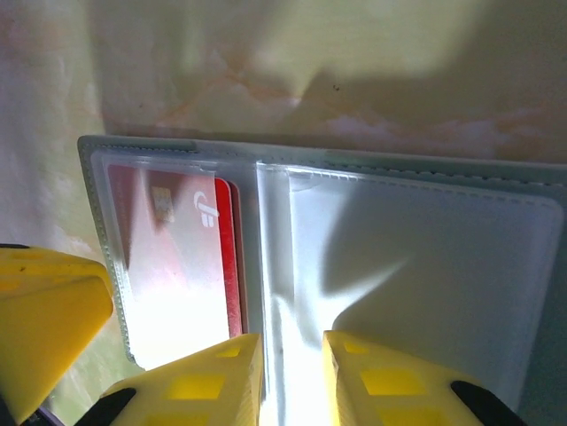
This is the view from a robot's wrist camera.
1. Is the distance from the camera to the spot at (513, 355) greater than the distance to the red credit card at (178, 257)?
No
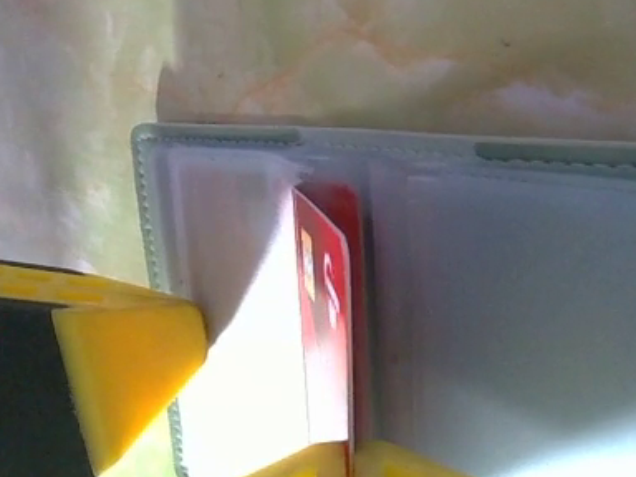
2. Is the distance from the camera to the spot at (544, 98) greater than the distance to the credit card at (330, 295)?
No
